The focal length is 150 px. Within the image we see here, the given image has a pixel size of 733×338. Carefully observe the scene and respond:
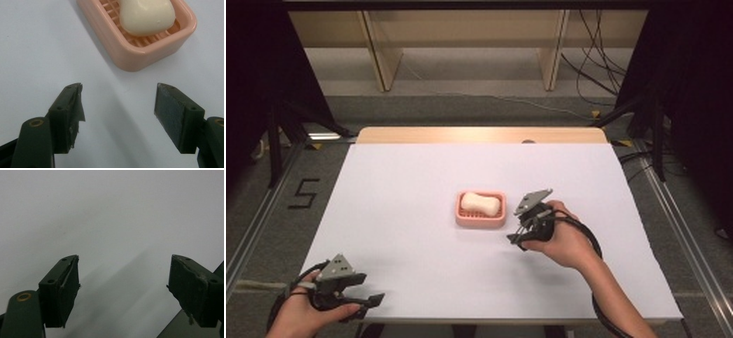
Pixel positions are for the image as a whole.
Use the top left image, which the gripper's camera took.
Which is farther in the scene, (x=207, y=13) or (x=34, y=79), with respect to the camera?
(x=207, y=13)

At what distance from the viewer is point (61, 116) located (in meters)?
0.067

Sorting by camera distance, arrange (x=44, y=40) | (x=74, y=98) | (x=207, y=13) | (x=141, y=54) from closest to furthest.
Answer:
(x=74, y=98) < (x=141, y=54) < (x=44, y=40) < (x=207, y=13)

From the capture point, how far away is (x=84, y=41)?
0.160 metres

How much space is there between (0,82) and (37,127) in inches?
4.15

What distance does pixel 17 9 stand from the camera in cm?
16.0

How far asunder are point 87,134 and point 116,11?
120 mm

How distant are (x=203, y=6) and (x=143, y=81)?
0.135 metres

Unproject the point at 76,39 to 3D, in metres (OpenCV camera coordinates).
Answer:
(-0.038, -0.047, 0.160)

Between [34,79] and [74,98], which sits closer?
[74,98]

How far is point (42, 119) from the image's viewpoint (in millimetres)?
65

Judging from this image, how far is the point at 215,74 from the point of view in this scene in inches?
6.70

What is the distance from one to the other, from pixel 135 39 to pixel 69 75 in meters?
0.072

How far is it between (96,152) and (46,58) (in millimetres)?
100

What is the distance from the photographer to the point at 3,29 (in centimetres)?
15.1

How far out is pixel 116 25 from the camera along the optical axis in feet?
0.475

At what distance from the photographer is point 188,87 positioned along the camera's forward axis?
0.527 feet

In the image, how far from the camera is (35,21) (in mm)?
159

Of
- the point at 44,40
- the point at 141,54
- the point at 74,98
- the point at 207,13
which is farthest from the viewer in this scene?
the point at 207,13

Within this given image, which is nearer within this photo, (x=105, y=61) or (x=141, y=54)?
(x=141, y=54)

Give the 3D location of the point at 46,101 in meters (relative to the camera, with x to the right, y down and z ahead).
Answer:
(-0.059, 0.016, 0.136)

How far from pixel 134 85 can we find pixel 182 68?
5.8cm

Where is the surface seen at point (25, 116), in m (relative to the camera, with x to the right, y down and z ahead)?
(-0.075, 0.028, 0.130)
